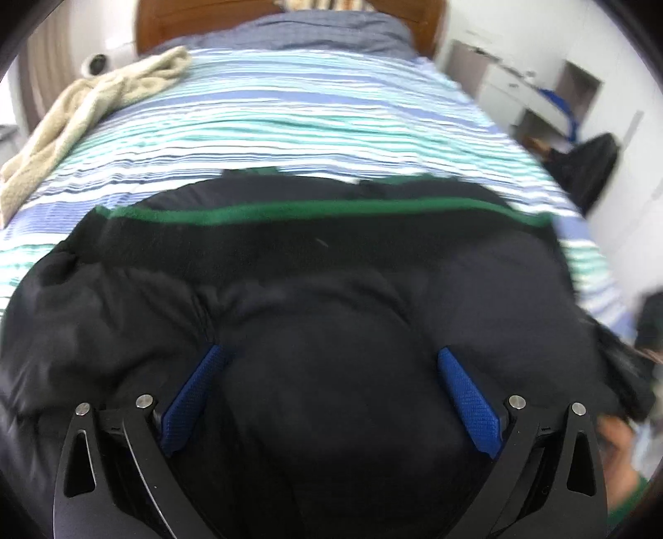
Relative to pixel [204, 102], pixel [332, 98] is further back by 5.6 cm.
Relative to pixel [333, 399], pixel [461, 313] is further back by 2.0 cm.
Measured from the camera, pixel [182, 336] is 9.7 cm away.
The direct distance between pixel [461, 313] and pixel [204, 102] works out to 47.2 cm.
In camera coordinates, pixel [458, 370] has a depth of 8.5 cm.
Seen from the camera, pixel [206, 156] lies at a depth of 22.7 cm.
